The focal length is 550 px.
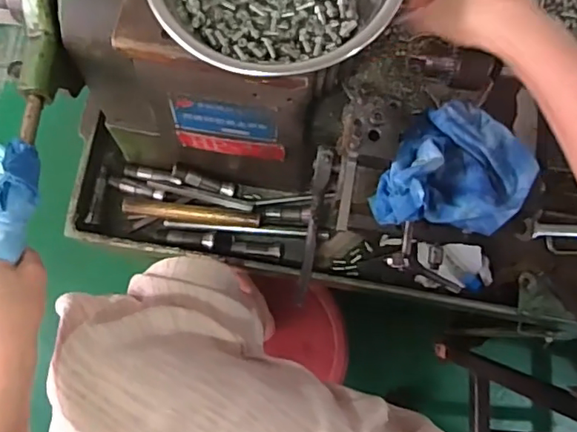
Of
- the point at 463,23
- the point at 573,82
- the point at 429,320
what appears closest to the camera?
the point at 573,82

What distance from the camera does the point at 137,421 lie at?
1.304 ft

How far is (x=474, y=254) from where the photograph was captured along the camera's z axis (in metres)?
0.66

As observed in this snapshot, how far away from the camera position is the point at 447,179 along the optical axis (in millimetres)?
437

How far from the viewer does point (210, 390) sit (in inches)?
16.58

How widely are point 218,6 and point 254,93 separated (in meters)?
0.09

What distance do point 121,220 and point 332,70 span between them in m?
0.34

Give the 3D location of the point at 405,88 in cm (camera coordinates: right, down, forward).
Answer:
(10.9, -12.0, 51.9)

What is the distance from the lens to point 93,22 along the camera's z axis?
17.09 inches

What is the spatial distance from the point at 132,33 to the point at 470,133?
0.888 ft

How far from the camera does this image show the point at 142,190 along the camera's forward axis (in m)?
0.66

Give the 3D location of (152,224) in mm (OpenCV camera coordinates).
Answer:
(-166, 10, 665)

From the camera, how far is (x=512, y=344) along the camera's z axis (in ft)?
4.29

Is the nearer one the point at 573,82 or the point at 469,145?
the point at 573,82

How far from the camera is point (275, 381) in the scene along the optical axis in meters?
0.46

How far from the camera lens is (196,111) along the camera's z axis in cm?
50.1

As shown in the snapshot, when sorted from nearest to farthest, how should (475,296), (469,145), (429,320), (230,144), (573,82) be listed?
(573,82) < (469,145) < (230,144) < (475,296) < (429,320)

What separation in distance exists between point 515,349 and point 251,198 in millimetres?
921

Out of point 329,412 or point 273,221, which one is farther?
point 273,221

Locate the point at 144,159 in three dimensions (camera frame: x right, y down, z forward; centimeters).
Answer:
(-17.1, -6.7, 64.9)

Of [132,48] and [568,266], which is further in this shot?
[568,266]

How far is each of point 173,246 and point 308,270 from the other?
6.39 inches

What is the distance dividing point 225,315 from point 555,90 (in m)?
0.33
